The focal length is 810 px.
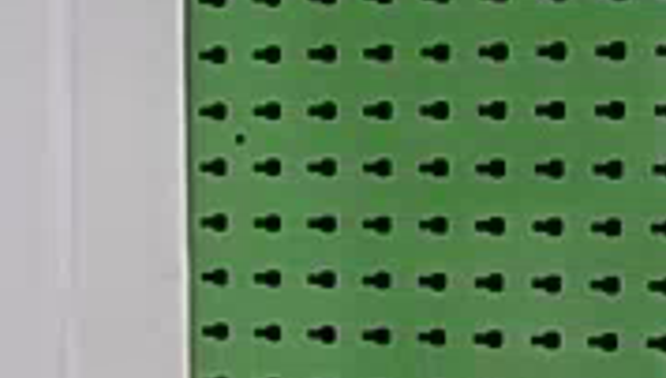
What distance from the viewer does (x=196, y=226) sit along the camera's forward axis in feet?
2.401

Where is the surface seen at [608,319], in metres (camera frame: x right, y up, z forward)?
(0.224, -0.106, 0.634)

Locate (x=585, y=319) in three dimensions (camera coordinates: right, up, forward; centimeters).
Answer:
(20.7, -10.7, 64.0)

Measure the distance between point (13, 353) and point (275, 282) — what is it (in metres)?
0.288

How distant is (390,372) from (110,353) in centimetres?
24.4

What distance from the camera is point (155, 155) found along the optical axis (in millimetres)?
662

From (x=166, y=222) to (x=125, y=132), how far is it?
9.6 centimetres

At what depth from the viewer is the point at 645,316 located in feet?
2.061

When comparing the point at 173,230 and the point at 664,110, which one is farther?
the point at 173,230

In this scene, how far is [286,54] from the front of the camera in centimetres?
66.9

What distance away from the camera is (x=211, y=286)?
0.742 m

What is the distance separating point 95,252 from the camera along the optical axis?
58.3cm

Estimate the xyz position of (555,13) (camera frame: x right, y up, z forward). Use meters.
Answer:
(0.172, 0.135, 0.625)

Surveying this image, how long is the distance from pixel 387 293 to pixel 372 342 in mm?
49

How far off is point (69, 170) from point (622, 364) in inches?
17.60

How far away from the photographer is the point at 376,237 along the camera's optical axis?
691 millimetres

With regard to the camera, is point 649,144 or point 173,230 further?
point 173,230

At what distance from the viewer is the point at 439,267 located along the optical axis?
67.6 cm

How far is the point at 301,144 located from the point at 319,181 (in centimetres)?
3.5

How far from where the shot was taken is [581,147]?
0.618 m
